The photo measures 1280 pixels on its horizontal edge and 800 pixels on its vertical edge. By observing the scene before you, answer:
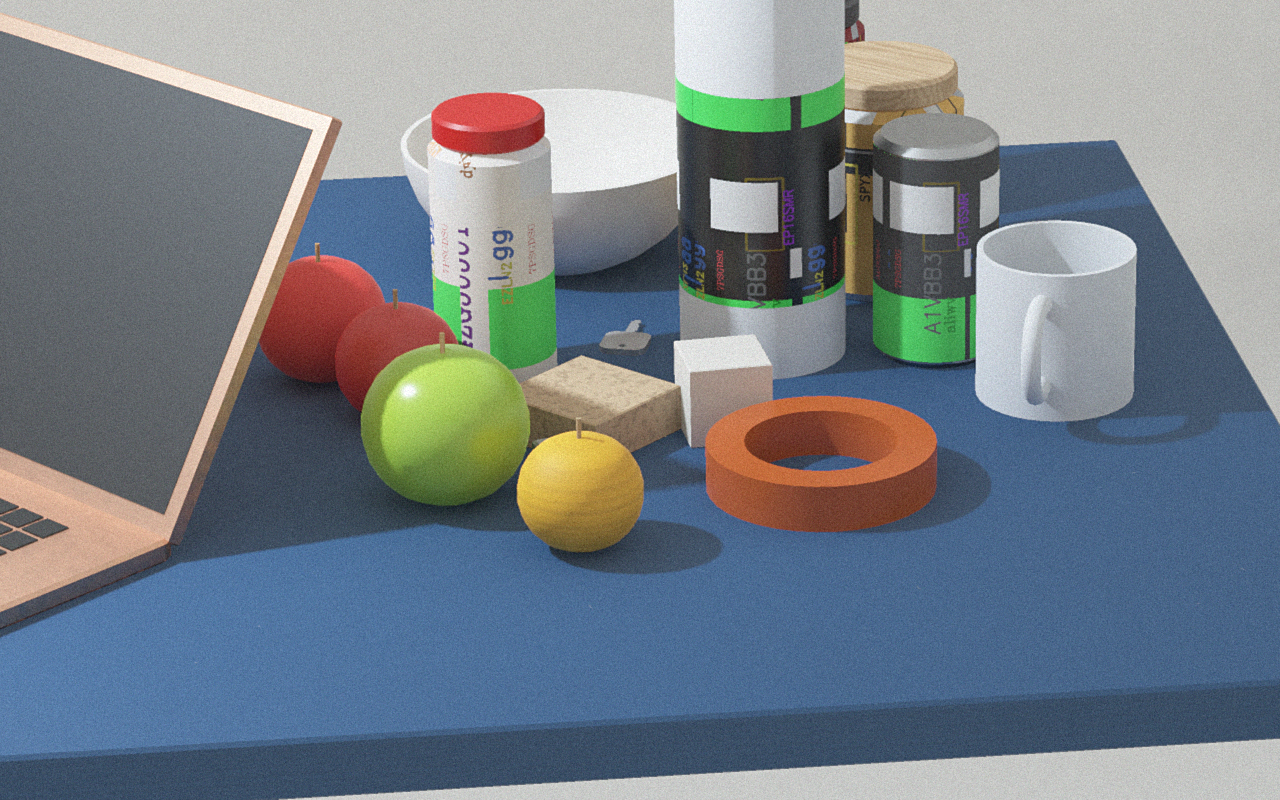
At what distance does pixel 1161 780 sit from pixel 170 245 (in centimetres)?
185.5

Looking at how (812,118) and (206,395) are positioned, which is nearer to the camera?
(206,395)

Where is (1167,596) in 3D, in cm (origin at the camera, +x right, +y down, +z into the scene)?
(24.6, 9.2, 210.1)

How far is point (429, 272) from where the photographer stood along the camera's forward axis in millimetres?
2514

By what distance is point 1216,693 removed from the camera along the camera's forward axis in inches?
79.38

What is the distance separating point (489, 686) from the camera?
6.655ft

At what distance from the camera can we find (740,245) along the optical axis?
2.33 m

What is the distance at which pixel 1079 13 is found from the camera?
588.7 cm

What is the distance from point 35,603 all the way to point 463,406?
0.23 m

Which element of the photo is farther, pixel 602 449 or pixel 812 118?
pixel 812 118

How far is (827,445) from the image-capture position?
2262 millimetres

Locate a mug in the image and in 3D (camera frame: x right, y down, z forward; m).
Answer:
[1055,320], at (0.210, -0.040, 2.277)

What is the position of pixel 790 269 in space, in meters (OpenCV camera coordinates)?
(0.078, -0.068, 2.336)

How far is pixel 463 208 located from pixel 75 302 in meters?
0.21

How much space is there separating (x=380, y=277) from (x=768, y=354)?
266 mm

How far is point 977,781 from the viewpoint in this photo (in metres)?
3.89

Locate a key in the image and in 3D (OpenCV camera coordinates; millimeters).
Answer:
(626, 341), at (-7, -31, 2402)

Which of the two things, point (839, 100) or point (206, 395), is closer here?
point (206, 395)

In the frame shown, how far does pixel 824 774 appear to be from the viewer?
3.91 meters
